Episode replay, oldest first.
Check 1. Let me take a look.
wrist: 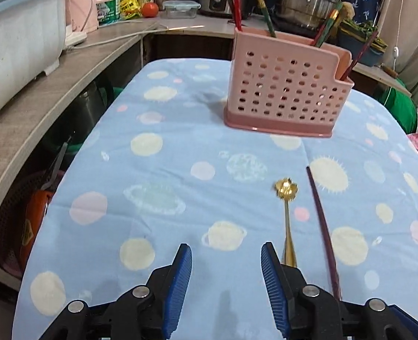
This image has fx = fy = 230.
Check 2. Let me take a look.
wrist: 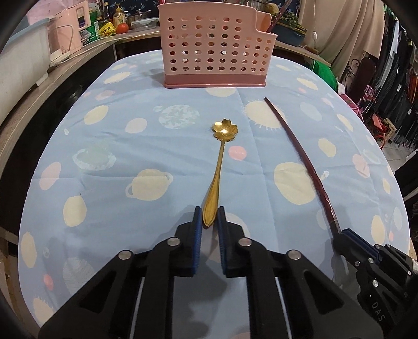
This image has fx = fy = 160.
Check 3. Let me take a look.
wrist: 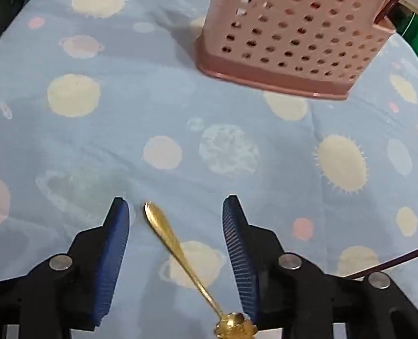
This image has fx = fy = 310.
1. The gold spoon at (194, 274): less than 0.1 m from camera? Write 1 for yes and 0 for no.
0
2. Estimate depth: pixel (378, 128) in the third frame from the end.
about 0.399 m
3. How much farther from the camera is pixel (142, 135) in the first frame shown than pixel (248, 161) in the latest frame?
0.061 m
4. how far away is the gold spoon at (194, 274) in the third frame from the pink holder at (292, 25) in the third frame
about 0.211 m
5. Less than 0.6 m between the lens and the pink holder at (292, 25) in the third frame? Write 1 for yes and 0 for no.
1
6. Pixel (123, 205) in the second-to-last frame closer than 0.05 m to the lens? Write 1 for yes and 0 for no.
0
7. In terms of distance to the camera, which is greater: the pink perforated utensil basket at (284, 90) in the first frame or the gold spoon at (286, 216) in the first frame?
the pink perforated utensil basket
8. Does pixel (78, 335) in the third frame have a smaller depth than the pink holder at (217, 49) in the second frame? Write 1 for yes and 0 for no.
1
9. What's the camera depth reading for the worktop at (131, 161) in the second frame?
about 0.152 m
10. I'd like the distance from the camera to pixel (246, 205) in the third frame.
about 0.233 m
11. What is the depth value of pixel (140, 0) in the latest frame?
about 0.316 m
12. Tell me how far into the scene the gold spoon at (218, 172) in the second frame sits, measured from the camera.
about 0.151 m
